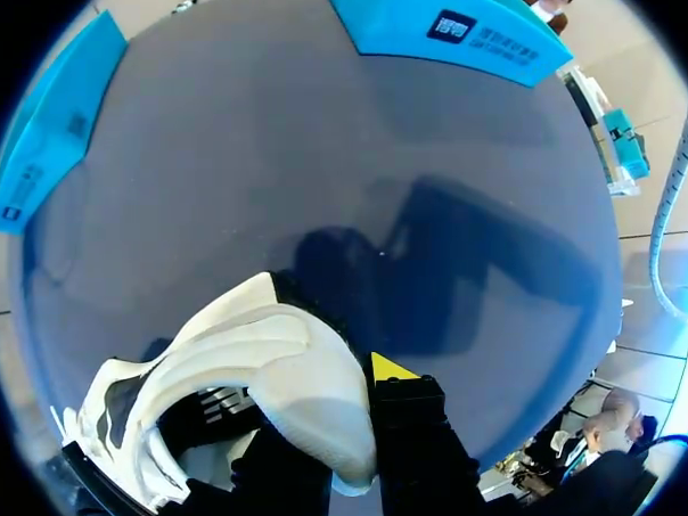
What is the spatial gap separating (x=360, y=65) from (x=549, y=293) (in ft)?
1.294

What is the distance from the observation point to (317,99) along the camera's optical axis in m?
0.210

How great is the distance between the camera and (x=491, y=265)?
0.755 feet

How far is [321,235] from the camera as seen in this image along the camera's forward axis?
0.673 feet

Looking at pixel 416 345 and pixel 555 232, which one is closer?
pixel 416 345

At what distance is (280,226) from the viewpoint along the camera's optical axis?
200mm

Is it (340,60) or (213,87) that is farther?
(340,60)

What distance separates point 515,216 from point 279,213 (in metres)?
0.271

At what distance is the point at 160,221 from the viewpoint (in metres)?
0.182

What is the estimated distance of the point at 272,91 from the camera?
203 millimetres

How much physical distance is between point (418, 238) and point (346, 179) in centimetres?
8.6

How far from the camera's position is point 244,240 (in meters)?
0.195

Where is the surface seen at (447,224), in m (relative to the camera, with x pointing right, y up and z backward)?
(0.103, 0.034, -0.223)

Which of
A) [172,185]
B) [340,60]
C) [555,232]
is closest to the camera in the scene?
[172,185]

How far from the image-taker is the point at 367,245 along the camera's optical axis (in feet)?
0.690

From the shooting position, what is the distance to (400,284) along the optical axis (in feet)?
0.701

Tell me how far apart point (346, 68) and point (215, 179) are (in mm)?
192

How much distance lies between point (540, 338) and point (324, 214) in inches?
13.15

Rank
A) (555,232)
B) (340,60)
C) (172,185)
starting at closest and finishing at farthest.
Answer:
(172,185) → (340,60) → (555,232)

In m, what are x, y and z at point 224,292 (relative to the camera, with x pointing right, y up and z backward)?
(-0.105, -0.029, -0.191)

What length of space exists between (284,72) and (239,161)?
0.123m

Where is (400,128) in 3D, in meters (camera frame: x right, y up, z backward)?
(0.057, 0.137, -0.221)

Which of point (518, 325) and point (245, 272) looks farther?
point (518, 325)
